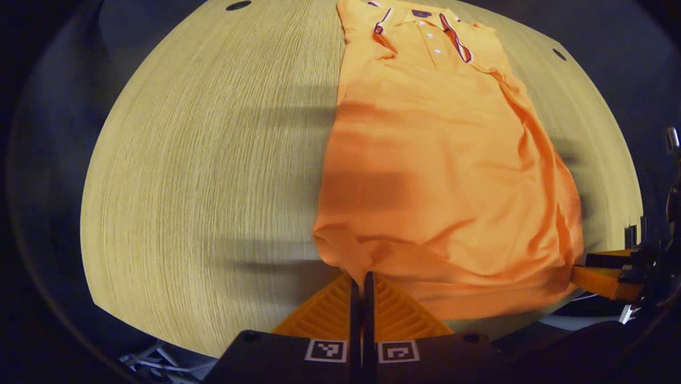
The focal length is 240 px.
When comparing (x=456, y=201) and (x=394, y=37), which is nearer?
(x=456, y=201)

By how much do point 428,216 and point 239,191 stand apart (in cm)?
15.9

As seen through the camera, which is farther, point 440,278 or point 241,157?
point 241,157

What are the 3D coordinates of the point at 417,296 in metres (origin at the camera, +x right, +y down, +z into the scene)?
(0.058, 0.093, 0.159)

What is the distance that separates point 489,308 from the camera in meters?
0.156

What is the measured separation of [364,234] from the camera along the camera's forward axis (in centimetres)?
17.3

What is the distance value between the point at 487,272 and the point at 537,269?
0.070 meters

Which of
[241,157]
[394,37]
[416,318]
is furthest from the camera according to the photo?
[394,37]

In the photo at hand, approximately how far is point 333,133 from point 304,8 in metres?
0.337

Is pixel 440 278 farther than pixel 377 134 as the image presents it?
No

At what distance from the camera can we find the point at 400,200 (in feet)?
0.597

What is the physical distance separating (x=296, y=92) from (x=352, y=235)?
0.567 feet

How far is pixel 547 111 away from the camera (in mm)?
244

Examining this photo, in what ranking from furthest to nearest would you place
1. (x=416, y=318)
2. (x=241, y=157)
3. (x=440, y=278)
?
(x=241, y=157) > (x=440, y=278) > (x=416, y=318)

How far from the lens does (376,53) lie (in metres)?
0.237

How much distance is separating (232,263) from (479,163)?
0.244 metres

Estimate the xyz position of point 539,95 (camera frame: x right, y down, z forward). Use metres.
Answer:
(0.332, -0.182, 0.255)

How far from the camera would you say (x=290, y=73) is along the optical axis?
234mm

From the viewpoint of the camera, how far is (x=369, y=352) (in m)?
0.070

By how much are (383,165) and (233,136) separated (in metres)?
0.146

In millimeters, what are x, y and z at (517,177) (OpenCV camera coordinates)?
(183, -15, 192)

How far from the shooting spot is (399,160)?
0.194m

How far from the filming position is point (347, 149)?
19.7 cm
